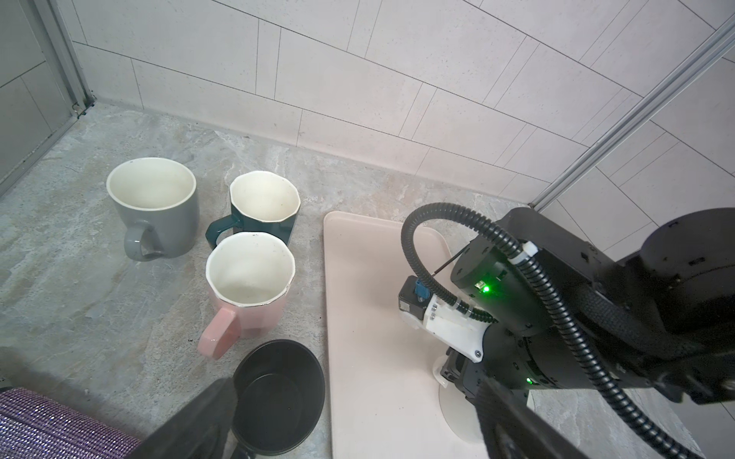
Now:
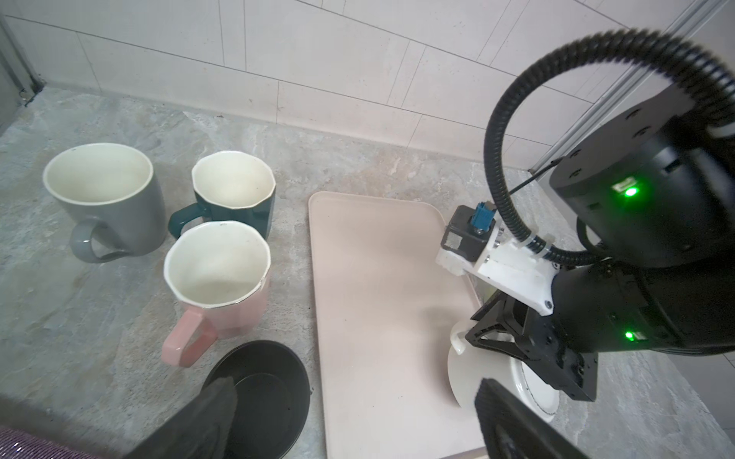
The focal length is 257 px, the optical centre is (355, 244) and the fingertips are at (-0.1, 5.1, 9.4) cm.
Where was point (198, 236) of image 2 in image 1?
[234, 244]
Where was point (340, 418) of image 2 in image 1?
[345, 422]
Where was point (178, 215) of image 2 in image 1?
[215, 224]
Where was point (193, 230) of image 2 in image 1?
[230, 238]
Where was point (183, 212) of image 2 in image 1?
[220, 222]
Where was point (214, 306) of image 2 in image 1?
[246, 305]
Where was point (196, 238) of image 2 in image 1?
[232, 246]
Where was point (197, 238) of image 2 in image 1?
[232, 246]
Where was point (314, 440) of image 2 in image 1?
[320, 441]
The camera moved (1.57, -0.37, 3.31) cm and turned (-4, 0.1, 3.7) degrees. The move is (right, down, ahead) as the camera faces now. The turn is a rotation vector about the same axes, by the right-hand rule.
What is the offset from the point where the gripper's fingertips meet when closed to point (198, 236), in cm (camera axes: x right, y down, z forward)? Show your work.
Match in image 1: (234, 244)
Lens distortion: small
Corrected for the turn = (234, 244) rotated by (4, -0.1, -3.7) degrees = (233, 234)
Parallax in x = 233 − 198 = 35 px
Pixels from centre = 233 − 355 = -122 px
Depth = (focal length × move right − pixels from centre × move ahead) ÷ parallax = (257 × 1.57 − (-122) × 3.31) ÷ 35 = (403.49 − (-403.82)) ÷ 35 = 807.31 ÷ 35 = 23.1 cm
Right of the camera = (x − centre x) × depth ÷ focal length = (198 − 355) × 23.1 ÷ 257 = -14.1 cm
Down from the camera = (y − centre y) × depth ÷ focal length = (236 − 244) × 23.1 ÷ 257 = -0.7 cm
From the fingertips = (right, down, depth) − fingertips = (-14.1, -0.7, 23.1) − (-0.1, 5.1, 9.4) = (-14.0, -5.8, 13.7) cm
Between the fingers? no
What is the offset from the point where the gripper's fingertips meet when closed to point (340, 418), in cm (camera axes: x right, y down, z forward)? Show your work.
Match in image 1: (345, 422)
Lens distortion: small
Corrected for the turn = (345, 422) rotated by (4, -0.1, -3.7) degrees = (355, 397)
Parallax in y = 397 − 418 = -21 px
Pixels from centre = 397 − 244 = 153 px
Depth = (focal length × move down − pixels from centre × move ahead) ÷ parallax = (257 × (-0.37) − 153 × 3.31) ÷ (-21) = (-95.09 − 506.43) ÷ (-21) = -601.52 ÷ (-21) = 28.6 cm
Right of the camera ≈ -1.6 cm
Down from the camera ≈ 18.1 cm
From the fingertips = (right, down, depth) − fingertips = (-1.6, 18.1, 28.6) − (-0.1, 5.1, 9.4) = (-1.5, 13.0, 19.2) cm
Between the fingers? no
